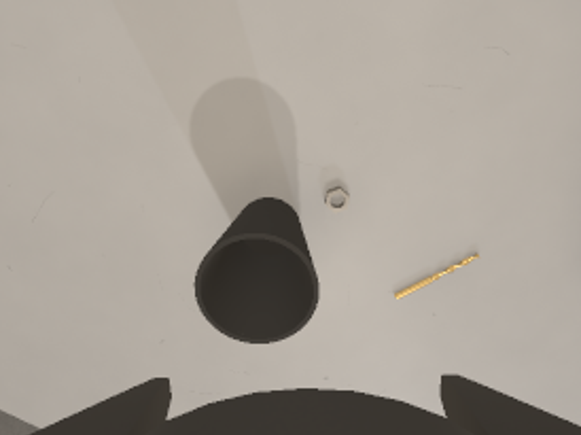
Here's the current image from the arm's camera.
Between the drill bit and the cup, the closer to the fingers is the cup.
The sideways correction needed to align the end effector with the nut is 26 mm to the right.
Projected onto the approach axis, the distance from the fingertips to the point at (26, 393) comes to 217 mm.
With respect to the gripper tips, the lateral displacement of the point at (26, 393) is 244 mm to the left.
The nut is at a depth of 325 mm.
In the wrist camera image, the vertical offset of the point at (26, 393) from the gripper's pointing line is 180 mm down.
